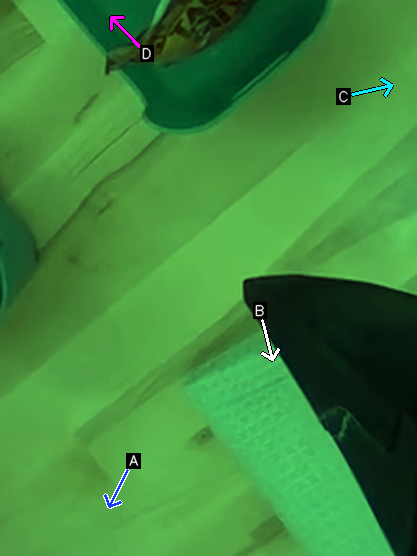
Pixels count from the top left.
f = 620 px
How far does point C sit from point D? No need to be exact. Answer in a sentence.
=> In the real scene, point D and point C are separated by 149 mm, point to point.
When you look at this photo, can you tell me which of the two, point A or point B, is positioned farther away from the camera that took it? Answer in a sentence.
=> Of the pair point A and point B, the one farther out is point A.
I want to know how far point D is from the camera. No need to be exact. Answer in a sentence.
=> The distance between the lens and point D is 306 mm.
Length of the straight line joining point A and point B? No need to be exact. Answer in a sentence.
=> The distance of point A from point B is about 159 mm.
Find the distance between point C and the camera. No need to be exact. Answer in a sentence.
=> The range from the camera to point C is 301 mm.
